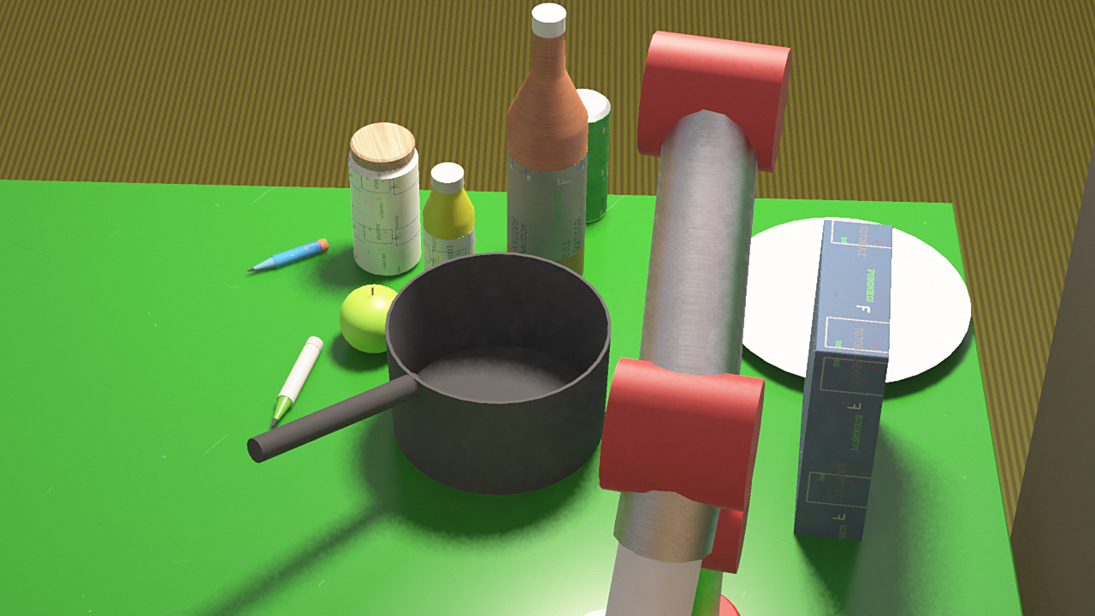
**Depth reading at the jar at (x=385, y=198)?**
7.1 feet

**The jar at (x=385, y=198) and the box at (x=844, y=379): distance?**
1.7 feet

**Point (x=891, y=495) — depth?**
6.7 feet

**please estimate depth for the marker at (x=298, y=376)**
6.9 feet

